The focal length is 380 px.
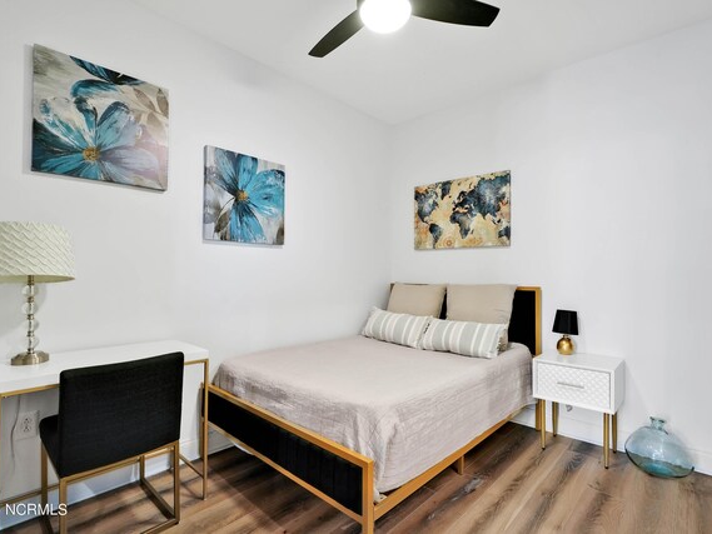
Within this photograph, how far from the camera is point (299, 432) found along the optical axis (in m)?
1.76

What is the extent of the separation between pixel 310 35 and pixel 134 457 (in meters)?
2.47

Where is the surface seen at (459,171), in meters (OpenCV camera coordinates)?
(0.91, -0.83, 3.36)

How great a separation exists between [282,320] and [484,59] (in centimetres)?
235

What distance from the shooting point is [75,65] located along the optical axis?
1.93 m

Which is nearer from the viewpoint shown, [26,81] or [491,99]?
[26,81]

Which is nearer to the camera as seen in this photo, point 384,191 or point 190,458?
point 190,458

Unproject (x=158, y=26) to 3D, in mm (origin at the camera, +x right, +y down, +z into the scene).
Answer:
(-1149, -1396, 2231)

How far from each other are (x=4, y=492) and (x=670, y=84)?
4.22 m

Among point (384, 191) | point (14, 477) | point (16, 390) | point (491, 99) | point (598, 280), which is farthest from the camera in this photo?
point (384, 191)

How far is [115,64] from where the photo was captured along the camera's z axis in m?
2.07

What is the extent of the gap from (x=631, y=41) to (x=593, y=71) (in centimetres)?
25

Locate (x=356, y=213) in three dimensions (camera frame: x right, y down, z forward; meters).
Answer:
(0.00, -0.49, 3.52)

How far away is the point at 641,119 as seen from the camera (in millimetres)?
2478

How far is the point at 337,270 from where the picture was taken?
3328 mm

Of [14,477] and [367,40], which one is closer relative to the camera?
[14,477]

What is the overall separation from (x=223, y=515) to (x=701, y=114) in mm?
3416

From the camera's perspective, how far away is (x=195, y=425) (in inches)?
94.6

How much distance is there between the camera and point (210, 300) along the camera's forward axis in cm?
247

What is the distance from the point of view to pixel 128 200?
2115 mm

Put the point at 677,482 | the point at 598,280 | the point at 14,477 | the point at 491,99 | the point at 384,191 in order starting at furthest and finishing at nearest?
1. the point at 384,191
2. the point at 491,99
3. the point at 598,280
4. the point at 677,482
5. the point at 14,477

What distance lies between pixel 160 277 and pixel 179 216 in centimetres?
38

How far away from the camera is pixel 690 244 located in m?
2.30
